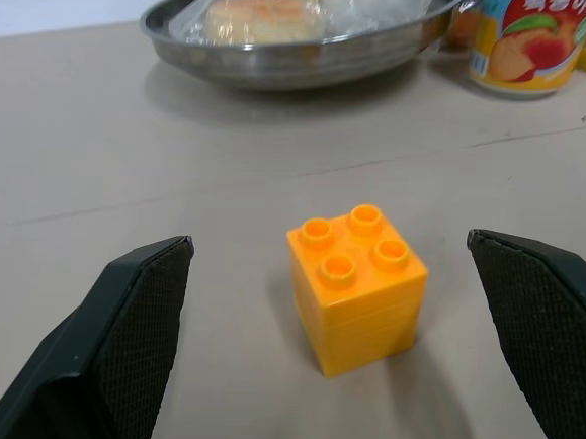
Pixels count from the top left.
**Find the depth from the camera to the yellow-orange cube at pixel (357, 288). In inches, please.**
Approximately 4.3 inches

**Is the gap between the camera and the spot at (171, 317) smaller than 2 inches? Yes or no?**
No

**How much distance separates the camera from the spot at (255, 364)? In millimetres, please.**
Approximately 128 millimetres

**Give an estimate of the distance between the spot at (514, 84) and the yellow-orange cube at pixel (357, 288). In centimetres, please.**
Approximately 21.1 centimetres

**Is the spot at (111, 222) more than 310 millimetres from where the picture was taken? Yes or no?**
No

